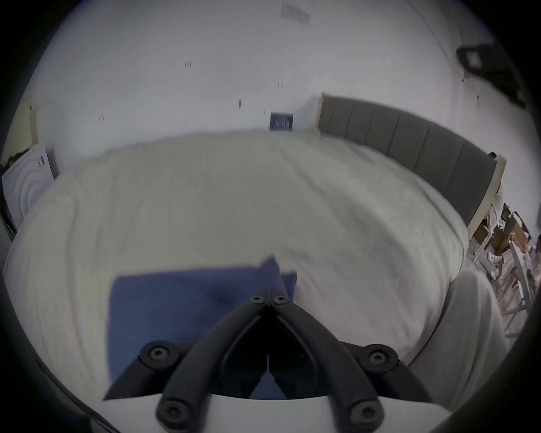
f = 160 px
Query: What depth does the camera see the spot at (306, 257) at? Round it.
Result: The distance from the camera to the spot at (306, 257) is 22 cm.
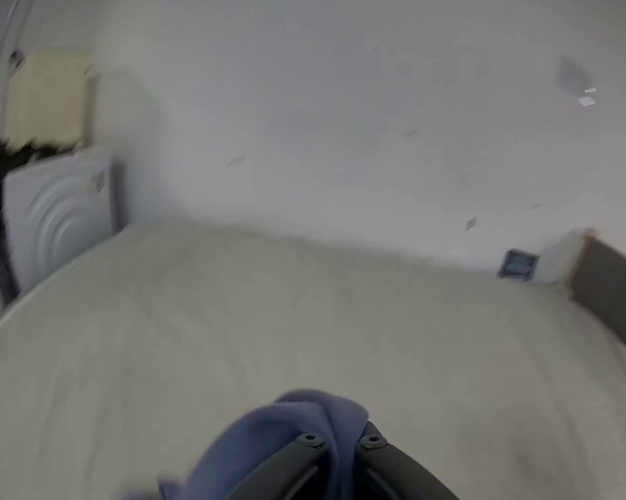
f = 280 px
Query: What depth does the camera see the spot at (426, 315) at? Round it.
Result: The distance from the camera to the spot at (426, 315) is 65 cm.
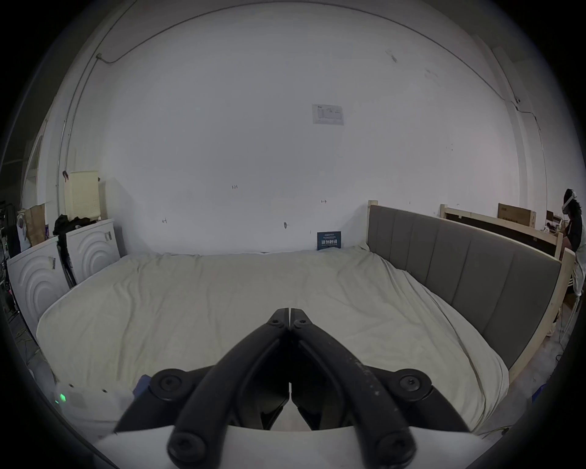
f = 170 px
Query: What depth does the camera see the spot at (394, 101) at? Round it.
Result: The distance from the camera to the spot at (394, 101) is 97 cm.
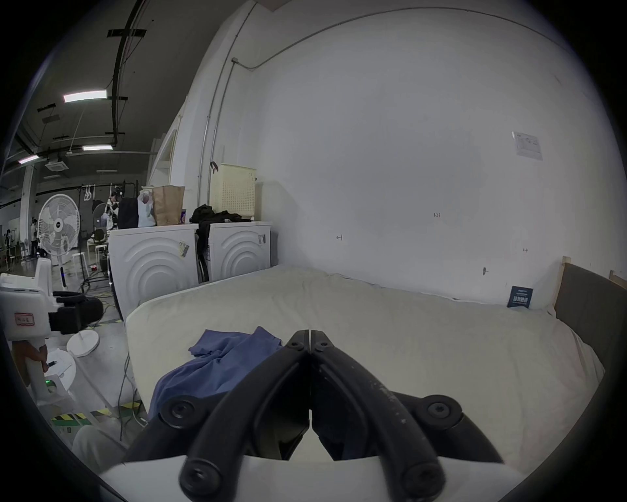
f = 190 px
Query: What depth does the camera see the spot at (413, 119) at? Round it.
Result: The distance from the camera to the spot at (413, 119) is 87 cm.
